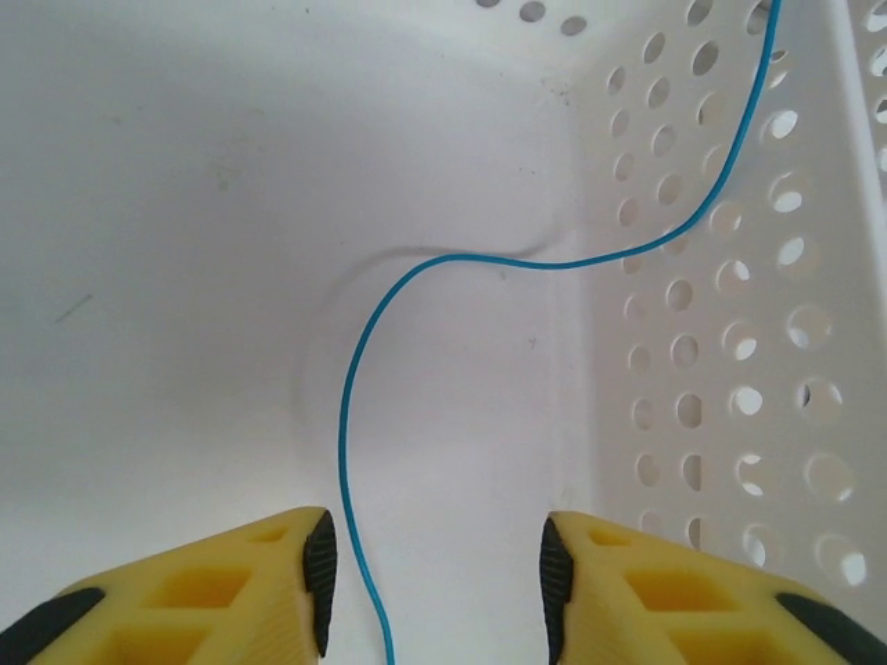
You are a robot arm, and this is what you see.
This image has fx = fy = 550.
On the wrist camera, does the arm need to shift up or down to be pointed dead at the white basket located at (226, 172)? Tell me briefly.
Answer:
Up.
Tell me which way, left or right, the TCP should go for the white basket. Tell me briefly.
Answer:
Should be left.
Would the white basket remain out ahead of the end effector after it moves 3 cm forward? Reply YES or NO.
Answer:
YES.
